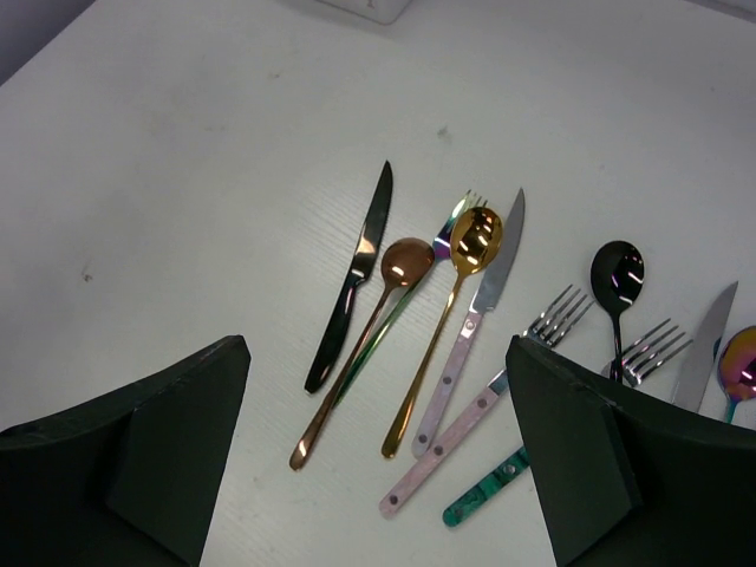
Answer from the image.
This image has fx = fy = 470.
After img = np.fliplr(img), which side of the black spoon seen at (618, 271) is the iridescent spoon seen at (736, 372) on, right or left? left
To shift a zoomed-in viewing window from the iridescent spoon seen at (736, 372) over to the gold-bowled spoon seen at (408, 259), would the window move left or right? left
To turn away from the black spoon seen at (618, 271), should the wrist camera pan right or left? left
